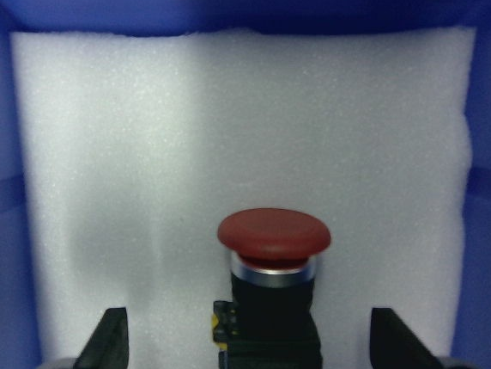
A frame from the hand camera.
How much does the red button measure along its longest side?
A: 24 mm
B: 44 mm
B
